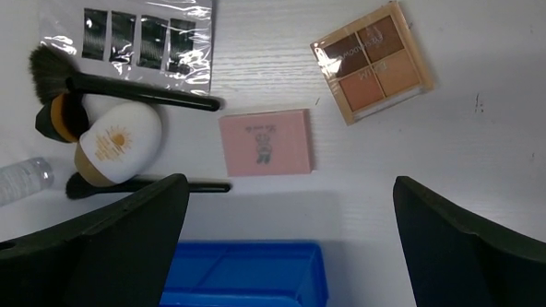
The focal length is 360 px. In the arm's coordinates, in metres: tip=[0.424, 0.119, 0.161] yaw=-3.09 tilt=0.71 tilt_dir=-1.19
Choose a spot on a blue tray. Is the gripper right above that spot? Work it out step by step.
Blue tray: pixel (241, 301)
Spot straight below the gripper: (345, 125)
Gap right in the picture ≈ -0.055 m
Gap up in the picture ≈ -0.109 m
Picture right, in the arm's axes = (cos(yaw), sin(yaw)) = (cos(-3.09), sin(-3.09)) = (-0.999, -0.052)
Picture up, in the arm's axes = (-sin(yaw), cos(yaw)) = (0.052, -0.999)
Move = gap right × picture right + gap up × picture up = -0.055 × (-0.999, -0.052) + (-0.109) × (0.052, -0.999) = (0.049, 0.112) m
New position = tip + move = (0.424, 0.119) + (0.049, 0.112) = (0.473, 0.231) m
Distance to move = √(0.049² + 0.112²) = 0.122 m
Lined up (within 0.02 m)? 0.122 ≥ 0.02, so no
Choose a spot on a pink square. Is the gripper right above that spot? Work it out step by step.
Pink square: pixel (263, 143)
Spot straight below the gripper: (345, 125)
Gap right in the picture ≈ -0.065 m
Gap up in the picture ≈ -0.017 m
Picture right, in the arm's axes = (cos(yaw), sin(yaw)) = (cos(-3.09), sin(-3.09)) = (-0.999, -0.052)
Picture up, in the arm's axes = (-sin(yaw), cos(yaw)) = (0.052, -0.999)
Move = gap right × picture right + gap up × picture up = -0.065 × (-0.999, -0.052) + (-0.017) × (0.052, -0.999) = (0.064, 0.020) m
New position = tip + move = (0.424, 0.119) + (0.064, 0.020) = (0.488, 0.139) m
Distance to move = √(0.064² + 0.020²) = 0.067 m
Lined up (within 0.02 m)? 0.067 ≥ 0.02, so no
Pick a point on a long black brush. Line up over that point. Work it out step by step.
Long black brush: pixel (56, 75)
Spot straight below the gripper: (345, 125)
Gap right in the picture ≈ -0.261 m
Gap up in the picture ≈ 0.037 m
Picture right, in the arm's axes = (cos(yaw), sin(yaw)) = (cos(-3.09), sin(-3.09)) = (-0.999, -0.052)
Picture up, in the arm's axes = (-sin(yaw), cos(yaw)) = (0.052, -0.999)
Move = gap right × picture right + gap up × picture up = -0.261 × (-0.999, -0.052) + 0.037 × (0.052, -0.999) = (0.263, -0.023) m
New position = tip + move = (0.424, 0.119) + (0.263, -0.023) = (0.687, 0.096) m
Distance to move = √(0.263² + (-0.023)²) = 0.264 m
Lined up before moving (within 0.02 m)? 0.264 ≥ 0.02, so no
